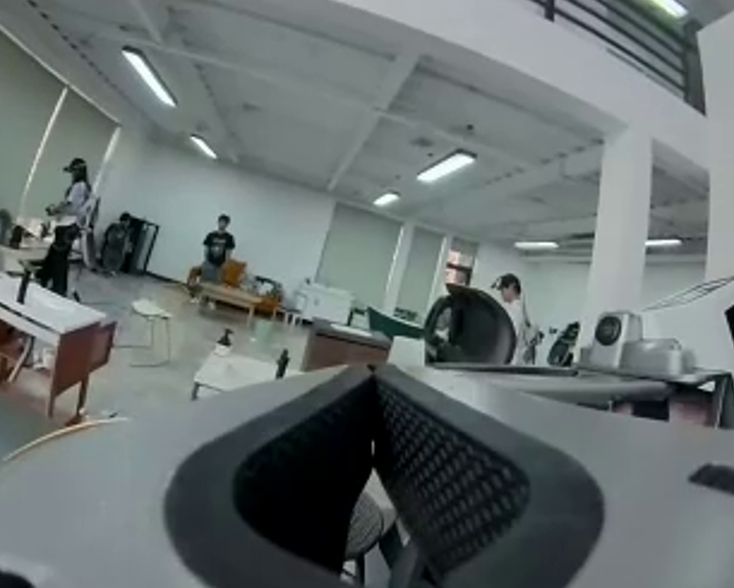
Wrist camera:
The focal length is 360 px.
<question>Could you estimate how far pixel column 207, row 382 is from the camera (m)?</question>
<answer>1.551 meters</answer>
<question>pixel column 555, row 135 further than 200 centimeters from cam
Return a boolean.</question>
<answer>true</answer>
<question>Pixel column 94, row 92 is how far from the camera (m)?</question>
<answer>3.962 meters</answer>
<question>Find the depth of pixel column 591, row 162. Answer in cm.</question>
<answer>273.6 centimeters</answer>
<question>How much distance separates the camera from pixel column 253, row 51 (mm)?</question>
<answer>2457 millimeters</answer>
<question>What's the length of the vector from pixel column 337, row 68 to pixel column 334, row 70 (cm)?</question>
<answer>6.4 centimeters</answer>
